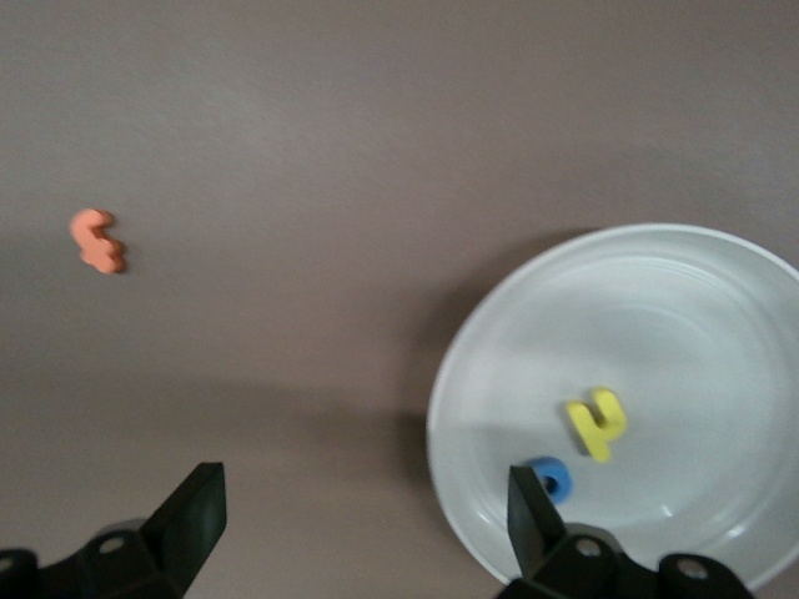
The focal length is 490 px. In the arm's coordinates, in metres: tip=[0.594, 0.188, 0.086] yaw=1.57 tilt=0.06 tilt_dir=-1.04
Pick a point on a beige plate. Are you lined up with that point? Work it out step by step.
Beige plate: at (649, 301)
Spot straight below the gripper: (389, 390)
Offset right in the picture ≈ 0.128 m
Offset up in the picture ≈ 0.048 m
Picture right, in the arm's axes = (cos(yaw), sin(yaw)) = (cos(1.57), sin(1.57)) = (0.001, 1.000)
Picture up, in the arm's axes = (-sin(yaw), cos(yaw)) = (-1.000, 0.001)
Move = offset right * picture right + offset up * picture up = 0.128 * (0.001, 1.000) + 0.048 * (-1.000, 0.001) = (-0.048, 0.128) m
Goal = tip + move = (0.594, 0.188) + (-0.048, 0.128) = (0.546, 0.316) m
Distance to move = sqrt((-0.048)^2 + 0.128^2) = 0.137 m
Lined up (within 0.02 m)? 0.137 >= 0.02, so no
